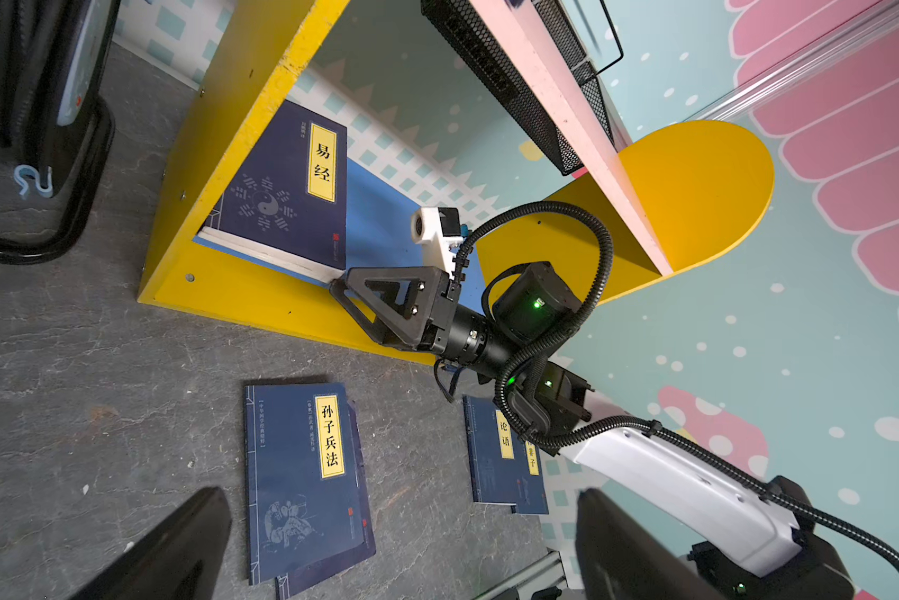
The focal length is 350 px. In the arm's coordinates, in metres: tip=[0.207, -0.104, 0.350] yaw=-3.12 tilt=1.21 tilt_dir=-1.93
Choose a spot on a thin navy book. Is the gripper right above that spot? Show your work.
Thin navy book: pixel (278, 217)
Spot straight below the gripper: (114, 543)
Error right in the picture ≈ 0.010 m
Error up in the picture ≈ 0.242 m
Picture right, in the arm's axes = (cos(yaw), sin(yaw)) = (cos(-3.12), sin(-3.12)) = (-1.000, -0.022)
Picture up, in the arm's axes = (-sin(yaw), cos(yaw)) = (0.022, -1.000)
Move = error right · picture right + error up · picture up = 0.010 · (-1.000, -0.022) + 0.242 · (0.022, -1.000) = (-0.005, -0.242) m
New position = tip + move = (0.207, -0.104) + (-0.005, -0.242) = (0.202, -0.346) m
Distance to move = √((-0.005)² + (-0.242)²) = 0.242 m
Lined up (within 0.02 m)? 0.242 ≥ 0.02, so no
